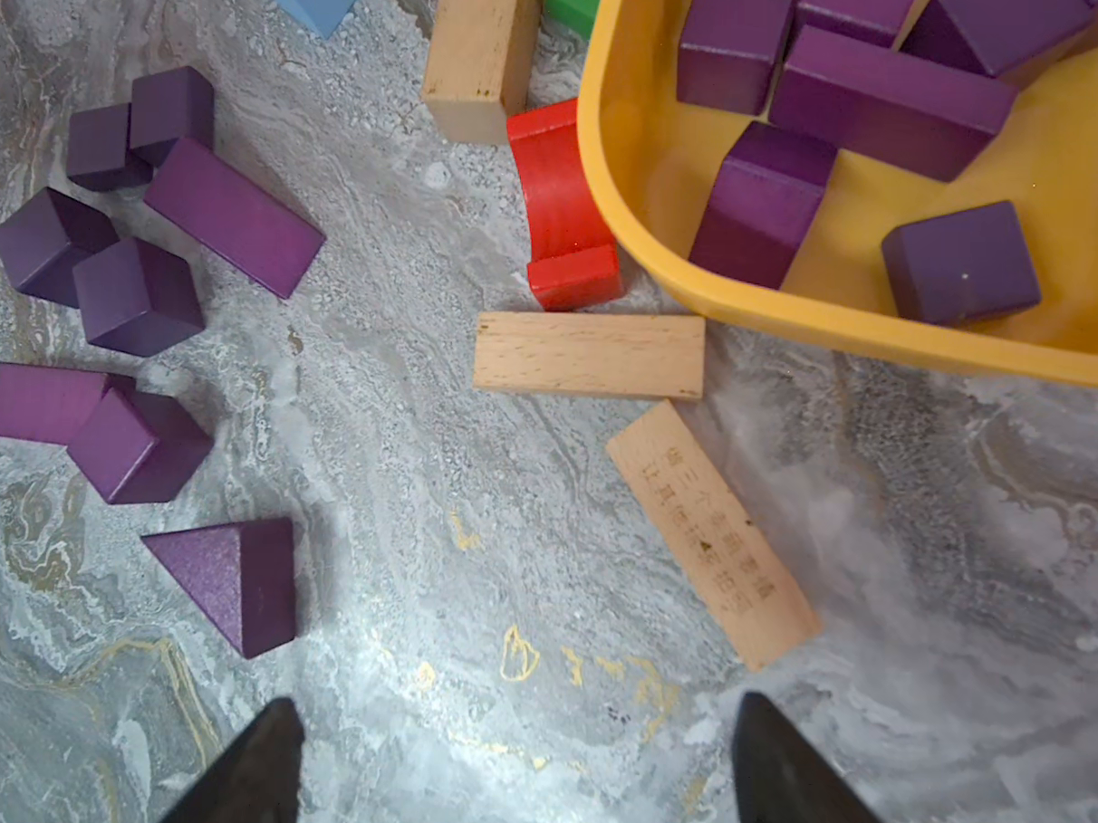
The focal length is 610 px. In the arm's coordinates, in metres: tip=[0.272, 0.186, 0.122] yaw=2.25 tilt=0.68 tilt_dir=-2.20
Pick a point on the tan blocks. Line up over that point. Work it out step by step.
Tan blocks: at (587, 354)
Where the gripper would land: (579, 616)
Gap right in the picture ≈ 0.005 m
Gap up in the picture ≈ 0.078 m
Picture right, in the arm's axes = (cos(yaw), sin(yaw)) = (cos(2.25), sin(2.25)) = (-0.628, 0.778)
Picture up, in the arm's axes = (-sin(yaw), cos(yaw)) = (-0.778, -0.628)
Move = gap right × picture right + gap up × picture up = 0.005 × (-0.628, 0.778) + 0.078 × (-0.778, -0.628) = (-0.064, -0.045) m
Goal = tip + move = (0.272, 0.186) + (-0.064, -0.045) = (0.208, 0.141) m
Length of the move = √((-0.064)² + (-0.045)²) = 0.078 m
Already lined up (within 0.02 m)? 0.078 ≥ 0.02, so no
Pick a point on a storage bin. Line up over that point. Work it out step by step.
Storage bin: at (861, 339)
Where the gripper would land: (579, 616)
Gap right in the picture ≈ 0.069 m
Gap up in the picture ≈ 0.066 m
Picture right, in the arm's axes = (cos(yaw), sin(yaw)) = (cos(2.25), sin(2.25)) = (-0.628, 0.778)
Picture up, in the arm's axes = (-sin(yaw), cos(yaw)) = (-0.778, -0.628)
Move = gap right × picture right + gap up × picture up = 0.069 × (-0.628, 0.778) + 0.066 × (-0.778, -0.628) = (-0.095, 0.012) m
Goal = tip + move = (0.272, 0.186) + (-0.095, 0.012) = (0.177, 0.198) m
Length of the move = √((-0.095)² + 0.012²) = 0.096 m
Already lined up (within 0.02 m)? 0.096 ≥ 0.02, so no
